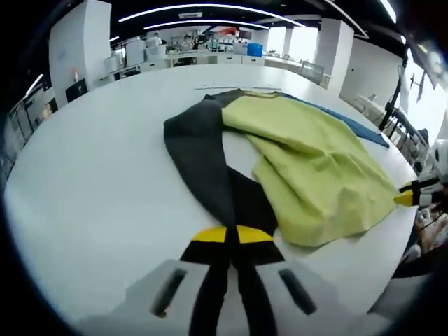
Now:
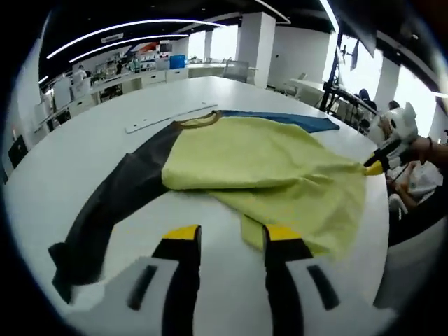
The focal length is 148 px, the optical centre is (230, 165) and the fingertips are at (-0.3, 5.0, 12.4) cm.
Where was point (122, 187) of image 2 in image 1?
[192, 114]
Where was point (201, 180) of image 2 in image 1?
[244, 124]
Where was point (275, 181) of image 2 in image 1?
[303, 145]
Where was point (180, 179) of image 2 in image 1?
[229, 119]
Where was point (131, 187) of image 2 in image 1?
[198, 115]
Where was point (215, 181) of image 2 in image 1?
[255, 128]
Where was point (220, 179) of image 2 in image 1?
[259, 128]
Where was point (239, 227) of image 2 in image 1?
[254, 162]
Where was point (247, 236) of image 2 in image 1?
[255, 171]
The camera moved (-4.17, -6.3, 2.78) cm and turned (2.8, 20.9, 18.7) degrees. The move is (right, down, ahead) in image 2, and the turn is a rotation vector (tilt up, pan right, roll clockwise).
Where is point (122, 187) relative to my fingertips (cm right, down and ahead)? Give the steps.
Same point in image 1: (192, 114)
Lens distortion: too large to triangulate
Estimated depth ≈ 16.9 cm
Right of the camera ≈ -15.3 cm
Down from the camera ≈ 3.1 cm
From the fingertips = (right, down, depth) - fingertips = (-15.3, 3.1, 16.9) - (-0.3, 5.0, 12.4) = (-15.0, -1.9, 4.5) cm
Would closing now pinch that exact spot? no
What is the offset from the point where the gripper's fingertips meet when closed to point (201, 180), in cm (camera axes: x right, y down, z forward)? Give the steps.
Same point in image 1: (244, 124)
Lens distortion: small
Corrected for the turn = (244, 124) rotated by (-2.8, -20.9, -18.7) degrees = (177, 136)
Shift in y = 136 - 180 = -44 px
Pixels from centre = 136 - 165 = -29 px
Depth = (focal length · move down - pixels from centre · move ahead) / shift = (148 · (-6.3) - (-29) · 2.78) / (-44) = (-932.4 - (-80.62)) / (-44) = -851.78 / (-44) = 19.4 cm
Right of the camera = (x - centre x) · depth / focal length = (201 - 230) · 19.4 / 148 = -3.8 cm
Down from the camera = (y - centre y) · depth / focal length = (180 - 165) · 19.4 / 148 = 2.0 cm
From the fingertips = (right, down, depth) - fingertips = (-3.8, 2.0, 19.4) - (-0.3, 5.0, 12.4) = (-3.5, -3.0, 7.0) cm
Would closing now pinch that exact spot? no
